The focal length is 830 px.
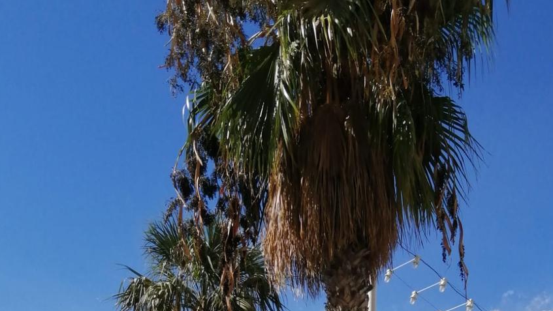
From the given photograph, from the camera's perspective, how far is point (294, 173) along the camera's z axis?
8.24 meters

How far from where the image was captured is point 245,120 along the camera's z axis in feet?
27.2

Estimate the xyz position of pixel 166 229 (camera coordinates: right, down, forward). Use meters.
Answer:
(-1.90, 1.29, 14.46)

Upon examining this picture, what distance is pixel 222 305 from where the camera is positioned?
1323cm

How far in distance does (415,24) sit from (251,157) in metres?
2.08

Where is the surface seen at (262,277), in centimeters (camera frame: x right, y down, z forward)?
(-23, 202, 1382)

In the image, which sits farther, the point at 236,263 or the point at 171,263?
the point at 171,263

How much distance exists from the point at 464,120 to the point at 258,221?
2443 mm

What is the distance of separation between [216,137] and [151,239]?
225 inches

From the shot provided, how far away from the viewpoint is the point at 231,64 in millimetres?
8949

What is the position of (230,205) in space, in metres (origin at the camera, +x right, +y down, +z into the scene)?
(-0.51, 0.55, 9.23)

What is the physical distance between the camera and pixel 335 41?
26.0ft

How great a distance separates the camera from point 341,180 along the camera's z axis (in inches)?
316

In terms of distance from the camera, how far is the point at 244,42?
9187 millimetres

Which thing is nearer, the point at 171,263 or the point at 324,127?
the point at 324,127

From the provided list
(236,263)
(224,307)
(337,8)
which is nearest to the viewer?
(337,8)

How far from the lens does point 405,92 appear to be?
27.7ft

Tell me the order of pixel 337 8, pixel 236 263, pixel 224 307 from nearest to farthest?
pixel 337 8 < pixel 236 263 < pixel 224 307

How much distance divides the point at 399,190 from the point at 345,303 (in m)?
1.23

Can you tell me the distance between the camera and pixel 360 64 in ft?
26.9

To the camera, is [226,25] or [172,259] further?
[172,259]

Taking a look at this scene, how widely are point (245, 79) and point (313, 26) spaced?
984mm

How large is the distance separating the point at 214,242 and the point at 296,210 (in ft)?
19.7
